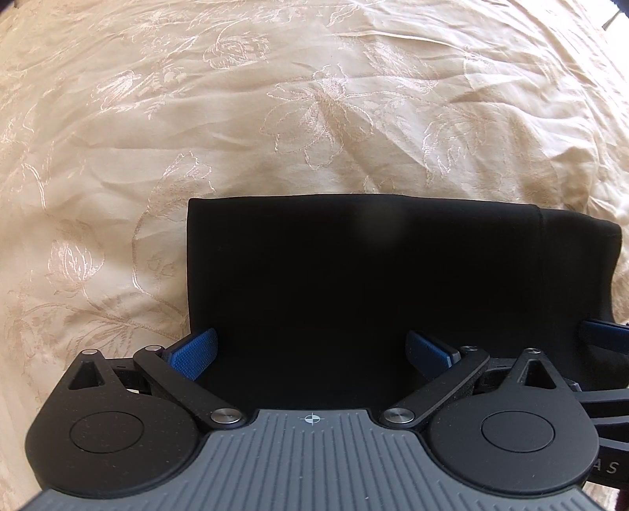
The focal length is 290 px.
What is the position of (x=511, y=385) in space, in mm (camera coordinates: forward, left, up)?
(61, -55, -34)

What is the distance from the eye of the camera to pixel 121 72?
0.589 ft

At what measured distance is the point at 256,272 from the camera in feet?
0.41

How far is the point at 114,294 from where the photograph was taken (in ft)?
0.45

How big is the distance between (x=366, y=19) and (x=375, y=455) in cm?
29.2

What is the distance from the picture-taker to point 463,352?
9.2 centimetres

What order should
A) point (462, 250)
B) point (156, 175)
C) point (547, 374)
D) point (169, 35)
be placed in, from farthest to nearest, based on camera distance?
point (169, 35), point (156, 175), point (462, 250), point (547, 374)

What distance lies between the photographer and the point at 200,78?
17.1cm

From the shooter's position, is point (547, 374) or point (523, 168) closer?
point (547, 374)

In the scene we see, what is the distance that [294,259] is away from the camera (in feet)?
0.41

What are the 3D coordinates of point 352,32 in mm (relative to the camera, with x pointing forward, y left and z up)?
(181, -33, 188)

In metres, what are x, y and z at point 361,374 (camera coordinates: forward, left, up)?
(0.125, -0.023, -0.052)

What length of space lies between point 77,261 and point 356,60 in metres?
0.23

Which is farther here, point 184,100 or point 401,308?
point 184,100

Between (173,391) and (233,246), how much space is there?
0.242 feet

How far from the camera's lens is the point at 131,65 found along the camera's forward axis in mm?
182

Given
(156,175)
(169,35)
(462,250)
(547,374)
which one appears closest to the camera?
(547,374)

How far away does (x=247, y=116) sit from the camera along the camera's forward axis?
0.16 meters

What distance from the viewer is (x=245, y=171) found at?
5.95 inches

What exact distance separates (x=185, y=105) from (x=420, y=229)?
167mm

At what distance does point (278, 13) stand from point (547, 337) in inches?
13.03

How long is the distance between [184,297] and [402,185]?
0.13m
